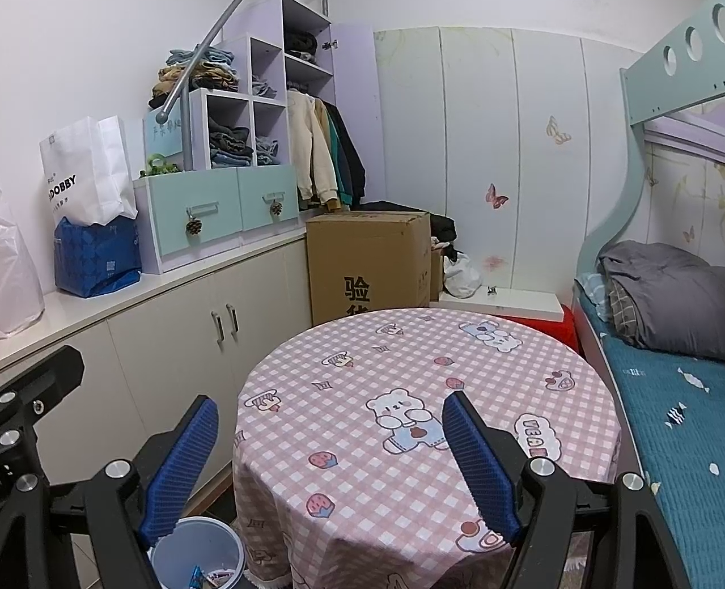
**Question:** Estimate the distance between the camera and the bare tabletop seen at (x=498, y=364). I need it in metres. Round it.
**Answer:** 0.5

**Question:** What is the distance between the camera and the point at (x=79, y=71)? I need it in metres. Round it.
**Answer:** 0.7

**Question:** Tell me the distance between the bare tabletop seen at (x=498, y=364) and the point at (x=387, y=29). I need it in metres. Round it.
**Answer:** 2.0

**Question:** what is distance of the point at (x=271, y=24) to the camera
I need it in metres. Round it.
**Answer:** 1.2

